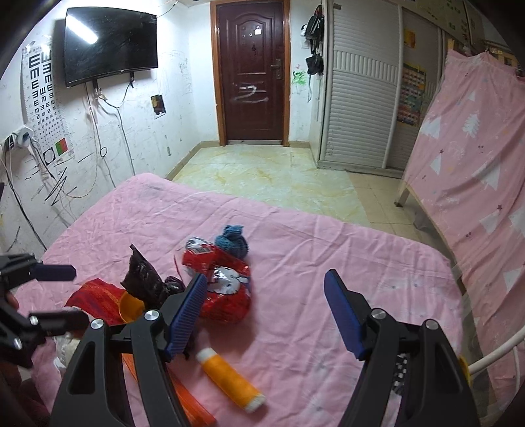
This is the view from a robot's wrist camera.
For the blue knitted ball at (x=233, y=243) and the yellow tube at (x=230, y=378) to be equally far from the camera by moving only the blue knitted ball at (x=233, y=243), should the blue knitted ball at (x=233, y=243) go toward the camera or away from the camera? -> toward the camera
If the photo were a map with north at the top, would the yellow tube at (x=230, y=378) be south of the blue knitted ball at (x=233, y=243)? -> yes
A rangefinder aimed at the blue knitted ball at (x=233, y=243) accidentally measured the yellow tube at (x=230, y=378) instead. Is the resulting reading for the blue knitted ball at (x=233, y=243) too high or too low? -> too low
